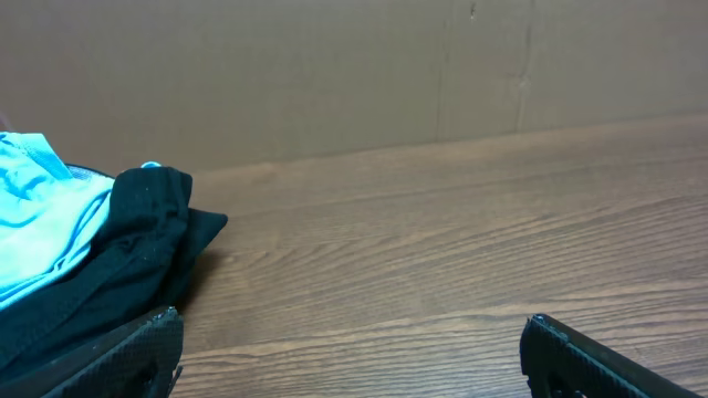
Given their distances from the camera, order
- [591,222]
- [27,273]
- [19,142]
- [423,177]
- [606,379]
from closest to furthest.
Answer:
[606,379] → [27,273] → [19,142] → [591,222] → [423,177]

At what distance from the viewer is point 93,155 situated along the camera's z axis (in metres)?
0.57

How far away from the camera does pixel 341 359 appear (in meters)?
0.28

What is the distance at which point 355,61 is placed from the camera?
55.4cm

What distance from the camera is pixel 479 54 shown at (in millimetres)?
576

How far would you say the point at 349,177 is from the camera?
1.776ft

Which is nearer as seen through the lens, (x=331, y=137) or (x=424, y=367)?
(x=424, y=367)

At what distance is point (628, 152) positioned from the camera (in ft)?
1.78

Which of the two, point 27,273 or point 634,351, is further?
point 634,351

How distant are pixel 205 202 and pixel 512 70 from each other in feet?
1.74

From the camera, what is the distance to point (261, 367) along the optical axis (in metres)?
0.28

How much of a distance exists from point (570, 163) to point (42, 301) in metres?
0.61

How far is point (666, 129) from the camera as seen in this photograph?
608mm

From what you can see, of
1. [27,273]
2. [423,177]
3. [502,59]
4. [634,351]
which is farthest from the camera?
[502,59]

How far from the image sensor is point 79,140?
55.8 centimetres

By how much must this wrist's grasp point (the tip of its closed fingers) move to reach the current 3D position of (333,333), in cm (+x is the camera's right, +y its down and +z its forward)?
(-1.7, 7.7, 20.2)

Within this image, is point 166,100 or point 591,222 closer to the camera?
point 591,222

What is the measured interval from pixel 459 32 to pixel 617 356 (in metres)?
0.58

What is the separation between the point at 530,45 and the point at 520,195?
11.08 inches

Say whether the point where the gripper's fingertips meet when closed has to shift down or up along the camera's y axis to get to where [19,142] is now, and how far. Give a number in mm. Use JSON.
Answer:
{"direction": "up", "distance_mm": 85}

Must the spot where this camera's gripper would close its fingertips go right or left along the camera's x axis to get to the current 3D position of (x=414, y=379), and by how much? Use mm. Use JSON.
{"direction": "right", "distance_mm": 44}

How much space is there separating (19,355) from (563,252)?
0.43m

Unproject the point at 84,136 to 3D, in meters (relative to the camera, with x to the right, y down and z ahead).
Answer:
(-0.423, -0.099, 0.555)

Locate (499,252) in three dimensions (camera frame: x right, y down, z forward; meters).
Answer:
(0.148, 0.054, 0.368)

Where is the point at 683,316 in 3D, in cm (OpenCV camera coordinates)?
(26.3, 9.4, 28.5)

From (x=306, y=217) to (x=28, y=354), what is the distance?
0.29 metres

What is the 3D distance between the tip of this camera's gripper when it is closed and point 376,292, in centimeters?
24.5
